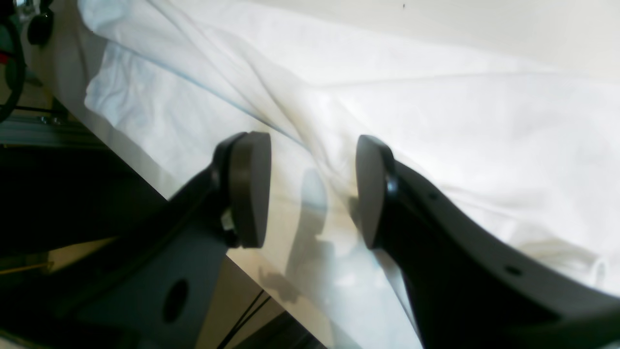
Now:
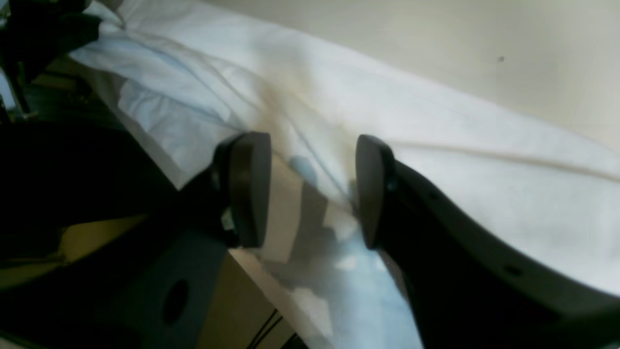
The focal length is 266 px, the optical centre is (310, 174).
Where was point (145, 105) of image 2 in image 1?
[112, 100]
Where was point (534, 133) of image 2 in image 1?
[451, 60]
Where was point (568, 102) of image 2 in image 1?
[475, 27]
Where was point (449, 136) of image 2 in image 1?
[382, 77]
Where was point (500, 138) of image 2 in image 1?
[424, 70]
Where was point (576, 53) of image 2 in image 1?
out of view
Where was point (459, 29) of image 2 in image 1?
out of view
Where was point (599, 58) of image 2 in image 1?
out of view
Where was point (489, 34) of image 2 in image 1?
out of view
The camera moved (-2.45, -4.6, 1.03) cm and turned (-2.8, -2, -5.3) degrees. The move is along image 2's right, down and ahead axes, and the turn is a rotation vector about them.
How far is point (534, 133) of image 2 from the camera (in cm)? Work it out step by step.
Same point in image 1: (451, 60)
Lens distortion: small
With the camera's turn undone = (451, 60) rotated by (2.8, 2, 5.3) degrees = (477, 56)
Disparity in y = 56 - 133 = -77 px
Pixels from centre = 56 - 174 = -118 px
Depth = (focal length * move down - pixels from centre * move ahead) / disparity = (266 * (-4.6) - (-118) * 1.03) / (-77) = (-1223.6 - (-121.54)) / (-77) = -1102.06 / (-77) = 14.3 cm
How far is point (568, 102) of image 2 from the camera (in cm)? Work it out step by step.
Same point in image 1: (475, 27)
Lens distortion: small
With the camera's turn undone = (475, 27) rotated by (2.8, 2, 5.3) degrees = (507, 23)
Disparity in y = 23 - 102 = -79 px
Pixels from centre = 23 - 174 = -151 px
Depth = (focal length * move down - pixels from centre * move ahead) / disparity = (266 * (-4.6) - (-151) * 1.03) / (-79) = (-1223.6 - (-155.53)) / (-79) = -1068.07 / (-79) = 13.5 cm
